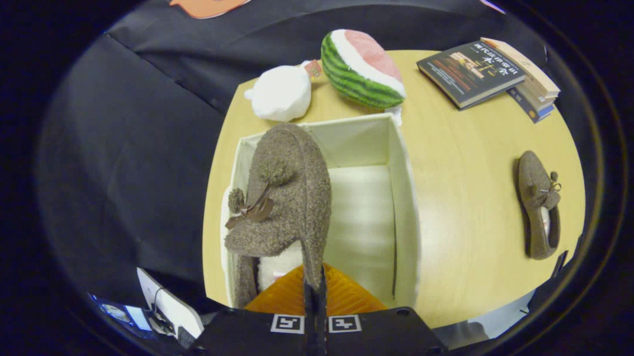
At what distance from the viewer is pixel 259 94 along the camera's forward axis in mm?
372

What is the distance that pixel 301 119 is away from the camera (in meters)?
0.437

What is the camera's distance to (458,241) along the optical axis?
0.779 ft

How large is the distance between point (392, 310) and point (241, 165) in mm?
239

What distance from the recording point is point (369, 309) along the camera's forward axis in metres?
0.072

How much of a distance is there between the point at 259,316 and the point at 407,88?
1.668 ft

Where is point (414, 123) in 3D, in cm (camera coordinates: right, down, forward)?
(19.8, -12.9, 33.9)

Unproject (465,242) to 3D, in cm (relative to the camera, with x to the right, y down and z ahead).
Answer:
(25.2, 12.5, 23.0)

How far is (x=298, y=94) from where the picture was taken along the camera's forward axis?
0.368 metres

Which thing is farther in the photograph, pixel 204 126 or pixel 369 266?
pixel 204 126

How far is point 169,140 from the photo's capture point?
24.60 inches

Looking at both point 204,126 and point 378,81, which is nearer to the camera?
point 378,81

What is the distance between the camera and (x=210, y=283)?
0.361 metres

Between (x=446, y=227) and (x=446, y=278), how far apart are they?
0.106 m

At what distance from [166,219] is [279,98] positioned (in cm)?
77.0

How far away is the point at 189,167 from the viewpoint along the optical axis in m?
0.751

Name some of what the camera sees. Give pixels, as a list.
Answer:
- storage box [406,201]

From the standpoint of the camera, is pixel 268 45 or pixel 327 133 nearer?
pixel 327 133
